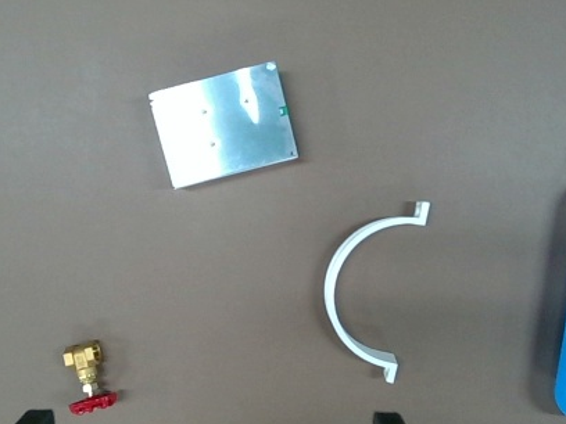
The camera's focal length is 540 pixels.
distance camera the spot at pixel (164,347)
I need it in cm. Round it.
59 centimeters
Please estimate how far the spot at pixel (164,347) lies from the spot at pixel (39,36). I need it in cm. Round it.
36 centimeters
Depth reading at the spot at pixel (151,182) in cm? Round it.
58 centimeters
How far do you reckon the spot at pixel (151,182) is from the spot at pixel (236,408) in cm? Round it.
27 centimeters
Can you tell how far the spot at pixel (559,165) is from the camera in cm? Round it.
60 centimeters
